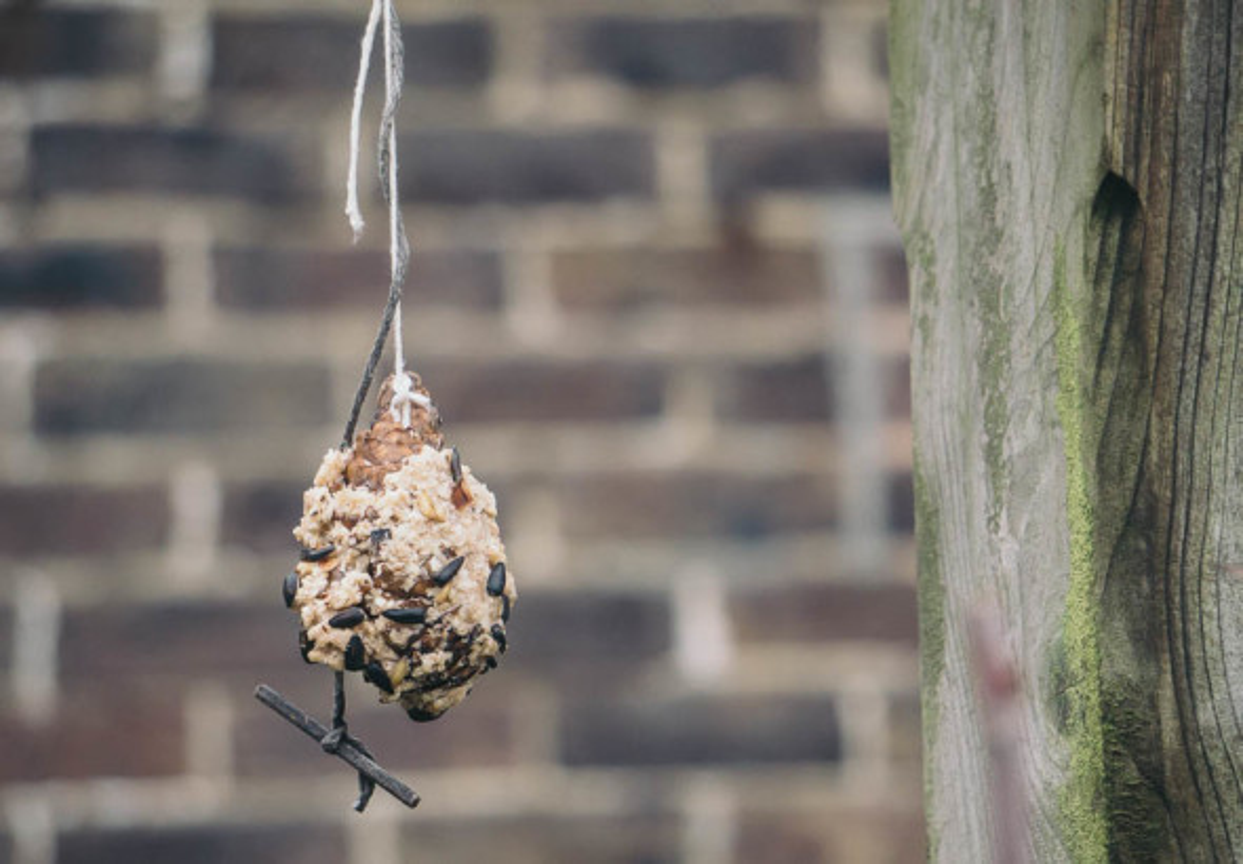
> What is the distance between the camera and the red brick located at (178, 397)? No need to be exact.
Depth: 1.6 m.
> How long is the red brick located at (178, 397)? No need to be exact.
around 0.2 m
